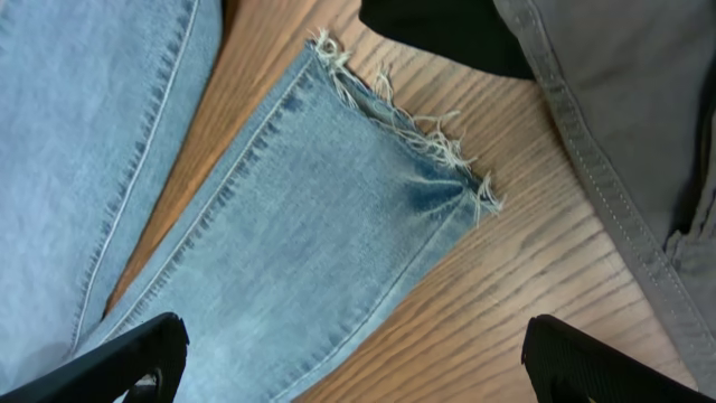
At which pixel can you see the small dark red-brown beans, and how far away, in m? I can't tell, because I don't see any small dark red-brown beans.
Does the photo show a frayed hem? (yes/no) yes
